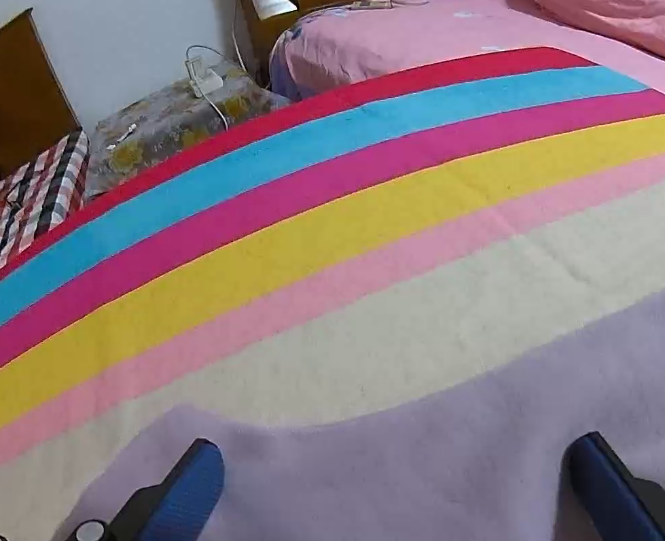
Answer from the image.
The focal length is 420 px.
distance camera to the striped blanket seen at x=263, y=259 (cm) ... 19.7
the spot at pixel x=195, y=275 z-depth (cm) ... 20.1
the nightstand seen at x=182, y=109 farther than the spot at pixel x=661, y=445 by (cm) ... 90.6
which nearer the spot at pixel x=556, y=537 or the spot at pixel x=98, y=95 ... spot at pixel x=556, y=537
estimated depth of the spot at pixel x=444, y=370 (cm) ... 13.6
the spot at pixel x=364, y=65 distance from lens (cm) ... 71.2
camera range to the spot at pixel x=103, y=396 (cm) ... 16.2
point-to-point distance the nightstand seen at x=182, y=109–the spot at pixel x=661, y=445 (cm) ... 113.7
